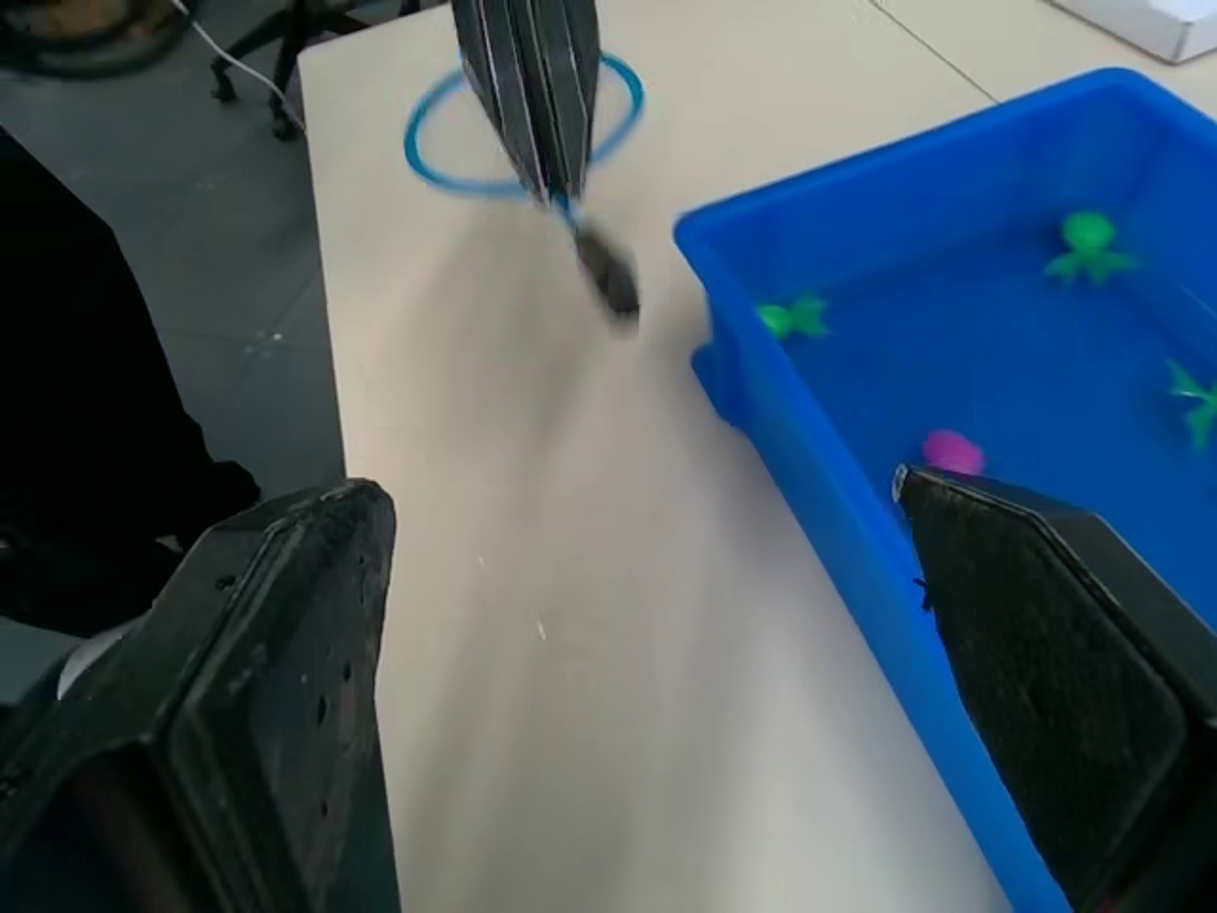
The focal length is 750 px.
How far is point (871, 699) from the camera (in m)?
0.245
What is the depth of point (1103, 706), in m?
0.061
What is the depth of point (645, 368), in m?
0.343
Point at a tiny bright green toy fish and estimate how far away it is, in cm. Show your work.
Position in the image: (1088, 233)
Edge pixels: (1066, 241), (1133, 268)
Size in the image = √((1133 - 1066)² + (268 - 241)²) = 72 px
Real size ≈ 2.8 cm
Depth = focal length × real size / size in the image = 750 × 2.8 / 72 = 29.2 cm
